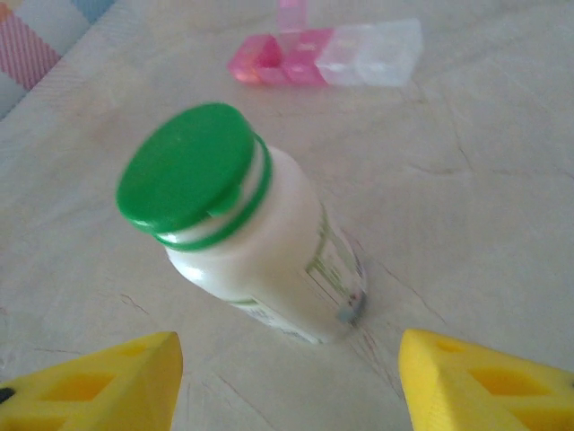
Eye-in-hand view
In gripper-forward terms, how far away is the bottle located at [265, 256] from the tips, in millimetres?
12 millimetres
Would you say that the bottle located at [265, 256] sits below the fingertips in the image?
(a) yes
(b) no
b
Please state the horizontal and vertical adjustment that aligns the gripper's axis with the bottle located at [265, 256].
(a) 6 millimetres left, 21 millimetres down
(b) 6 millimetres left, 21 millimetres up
b
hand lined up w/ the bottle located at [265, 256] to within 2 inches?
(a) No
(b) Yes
b
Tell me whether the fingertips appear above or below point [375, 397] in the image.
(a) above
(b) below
a
